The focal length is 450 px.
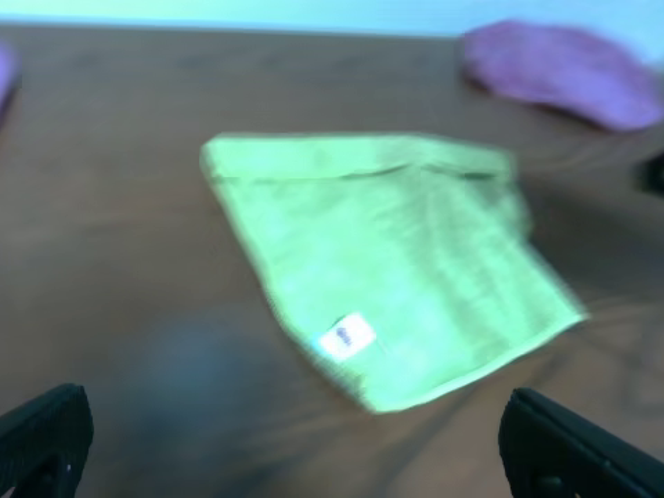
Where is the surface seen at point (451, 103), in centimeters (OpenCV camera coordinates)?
(14.8, -18.3, 57.6)

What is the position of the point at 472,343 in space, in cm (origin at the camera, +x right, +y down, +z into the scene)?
(8.8, 6.0, 29.4)

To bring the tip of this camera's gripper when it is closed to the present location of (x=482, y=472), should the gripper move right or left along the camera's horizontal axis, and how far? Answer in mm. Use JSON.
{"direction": "right", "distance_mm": 90}

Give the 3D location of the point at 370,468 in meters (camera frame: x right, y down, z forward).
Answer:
(0.019, 0.113, 0.233)

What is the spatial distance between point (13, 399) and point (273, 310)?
14.7cm

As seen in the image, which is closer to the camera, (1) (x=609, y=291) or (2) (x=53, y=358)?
(2) (x=53, y=358)

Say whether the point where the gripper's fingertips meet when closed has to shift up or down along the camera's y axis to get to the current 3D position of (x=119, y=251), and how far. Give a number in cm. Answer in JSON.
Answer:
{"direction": "up", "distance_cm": 3.3}

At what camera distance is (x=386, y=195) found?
0.39 m

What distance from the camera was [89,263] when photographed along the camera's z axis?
27.0 centimetres

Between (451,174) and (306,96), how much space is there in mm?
185

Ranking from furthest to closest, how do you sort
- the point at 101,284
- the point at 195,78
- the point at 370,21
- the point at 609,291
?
the point at 370,21 → the point at 195,78 → the point at 609,291 → the point at 101,284

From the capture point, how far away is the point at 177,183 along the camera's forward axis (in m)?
0.34

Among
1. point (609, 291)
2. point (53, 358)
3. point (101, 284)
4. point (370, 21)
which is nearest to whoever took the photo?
point (53, 358)

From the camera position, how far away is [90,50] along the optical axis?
1.497 feet

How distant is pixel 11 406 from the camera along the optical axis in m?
0.20

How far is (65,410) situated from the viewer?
0.08 m

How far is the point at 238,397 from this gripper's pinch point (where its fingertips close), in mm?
156

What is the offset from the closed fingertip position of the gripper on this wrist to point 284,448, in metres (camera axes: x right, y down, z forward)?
(-0.015, 0.068, 0.132)

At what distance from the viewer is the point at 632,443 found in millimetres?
288

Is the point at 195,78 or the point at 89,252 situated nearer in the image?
the point at 89,252

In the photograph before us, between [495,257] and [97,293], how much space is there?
26.5cm

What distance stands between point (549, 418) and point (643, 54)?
1.30 m

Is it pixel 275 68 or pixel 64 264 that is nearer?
pixel 64 264

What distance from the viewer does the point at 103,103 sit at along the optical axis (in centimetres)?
39.5

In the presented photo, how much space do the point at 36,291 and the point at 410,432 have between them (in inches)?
9.01

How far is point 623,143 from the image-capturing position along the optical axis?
2.009 ft

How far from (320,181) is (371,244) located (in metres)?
0.07
